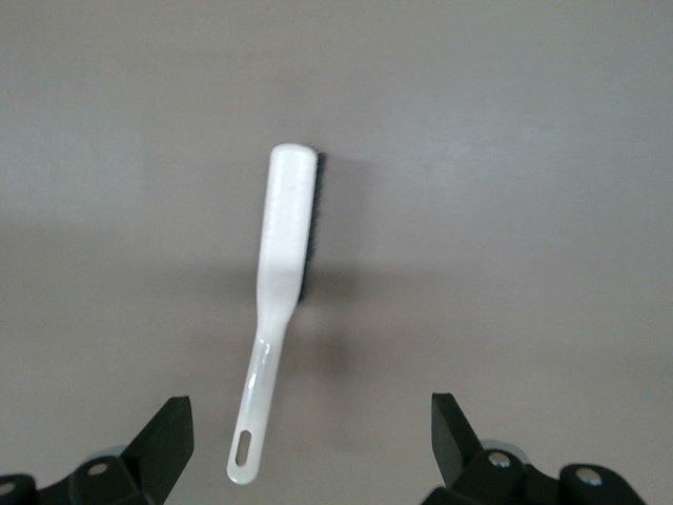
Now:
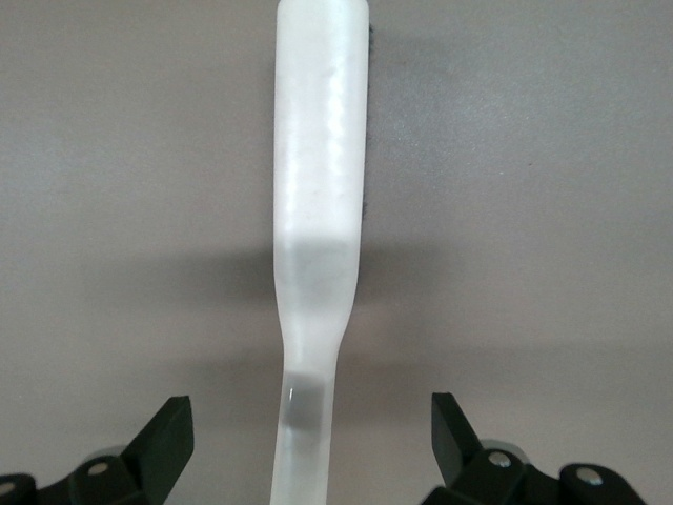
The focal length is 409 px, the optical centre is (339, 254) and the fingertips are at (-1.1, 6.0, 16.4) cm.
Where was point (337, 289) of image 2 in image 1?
[287, 295]
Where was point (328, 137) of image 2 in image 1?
[291, 219]
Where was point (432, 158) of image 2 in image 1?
[355, 224]
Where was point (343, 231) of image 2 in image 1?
[296, 263]
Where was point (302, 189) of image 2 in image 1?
[275, 242]
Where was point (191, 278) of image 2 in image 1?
[208, 280]
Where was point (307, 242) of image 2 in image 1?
[275, 268]
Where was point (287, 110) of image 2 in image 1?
[271, 203]
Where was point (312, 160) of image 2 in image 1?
[282, 229]
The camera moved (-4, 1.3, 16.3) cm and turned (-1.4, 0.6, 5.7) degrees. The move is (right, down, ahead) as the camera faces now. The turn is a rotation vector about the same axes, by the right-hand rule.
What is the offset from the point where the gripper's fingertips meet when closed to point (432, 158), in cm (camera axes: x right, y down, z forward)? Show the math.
Same point in image 1: (355, 224)
Lens distortion: small
Without the rotation = (355, 224) rotated by (1.4, -0.6, -5.7) degrees = (347, 213)
Shift in x = 347 − 432 = -85 px
Pixels from centre = 347 − 339 = 8 px
Depth = (focal length × move right − pixels from centre × move ahead) / shift = (409 × (-4) − 8 × 16.3) / (-85) = (-1636 − 130.4) / (-85) = -1766.4 / (-85) = 20.8 cm
Right of the camera = (x − centre x) × depth / focal length = (432 − 339) × 20.8 / 409 = 4.7 cm
Down from the camera = (y − centre y) × depth / focal length = (158 − 254) × 20.8 / 409 = -4.9 cm
Offset = (right, down, depth) − fingertips = (4.7, -4.9, 20.8) − (-1.1, 6.0, 16.4) = (5.8, -10.9, 4.4) cm
Would the fingertips close on that exact spot? no
